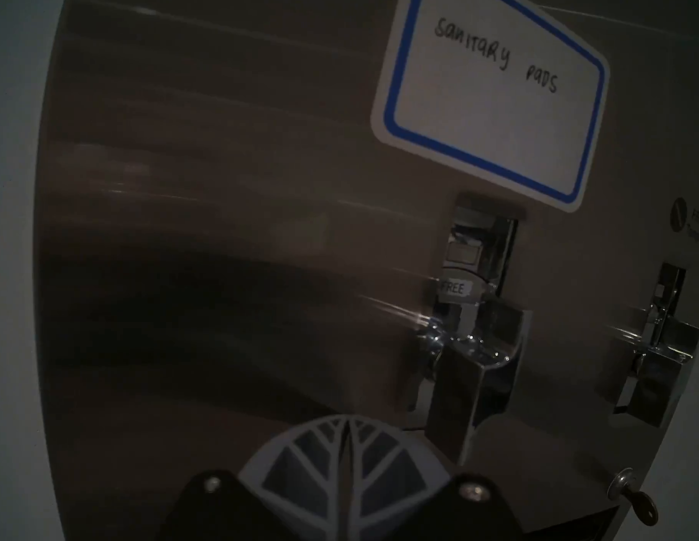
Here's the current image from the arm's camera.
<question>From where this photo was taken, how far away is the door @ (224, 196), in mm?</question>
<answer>94 millimeters</answer>
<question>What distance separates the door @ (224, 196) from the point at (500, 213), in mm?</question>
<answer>87 millimeters</answer>
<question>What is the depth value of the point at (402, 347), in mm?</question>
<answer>123 millimeters</answer>
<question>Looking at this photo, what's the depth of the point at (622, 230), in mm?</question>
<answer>142 millimeters</answer>
